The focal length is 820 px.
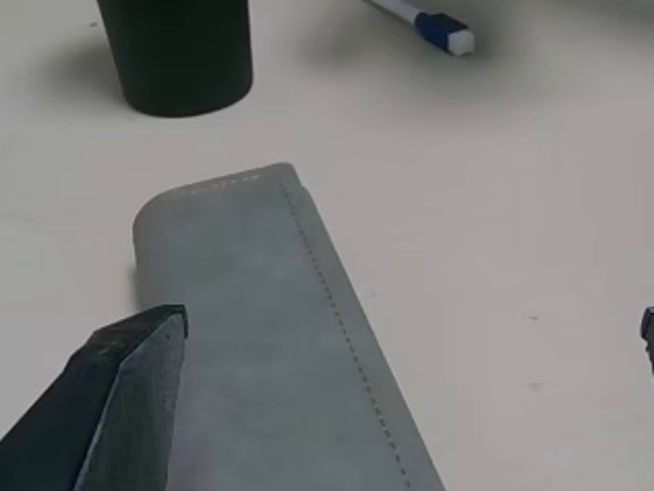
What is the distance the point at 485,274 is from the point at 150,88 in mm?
178

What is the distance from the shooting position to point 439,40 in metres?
0.408

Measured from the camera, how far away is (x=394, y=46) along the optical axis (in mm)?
416

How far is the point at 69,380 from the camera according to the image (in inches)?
3.77

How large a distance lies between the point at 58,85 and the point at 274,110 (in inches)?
4.42

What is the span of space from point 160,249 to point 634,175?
17.9 centimetres

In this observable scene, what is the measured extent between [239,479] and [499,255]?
0.443 feet

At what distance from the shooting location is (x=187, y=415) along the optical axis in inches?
7.18

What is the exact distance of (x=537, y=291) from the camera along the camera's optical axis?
25.3 cm

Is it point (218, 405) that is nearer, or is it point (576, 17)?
point (218, 405)

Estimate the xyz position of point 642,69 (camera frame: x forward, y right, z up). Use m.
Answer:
(0.375, 0.146, 0.082)

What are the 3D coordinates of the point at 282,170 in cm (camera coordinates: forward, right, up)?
(26.0, -1.4, 2.4)

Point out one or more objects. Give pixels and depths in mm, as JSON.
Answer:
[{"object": "marker", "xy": [408, 17], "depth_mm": 436}]

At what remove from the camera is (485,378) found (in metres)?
0.224

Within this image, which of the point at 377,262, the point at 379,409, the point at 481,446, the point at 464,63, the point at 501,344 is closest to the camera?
the point at 379,409

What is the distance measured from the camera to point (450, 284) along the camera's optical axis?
258mm

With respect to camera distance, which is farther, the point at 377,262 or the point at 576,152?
the point at 576,152

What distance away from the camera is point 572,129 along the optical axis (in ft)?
1.097
